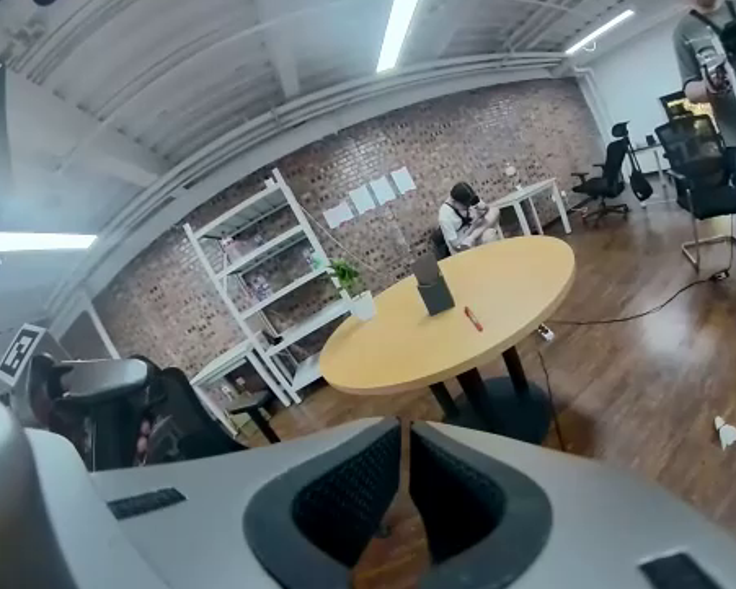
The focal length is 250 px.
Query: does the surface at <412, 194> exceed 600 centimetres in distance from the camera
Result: no
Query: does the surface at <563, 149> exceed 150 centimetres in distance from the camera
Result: yes
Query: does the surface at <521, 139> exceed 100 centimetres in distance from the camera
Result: yes
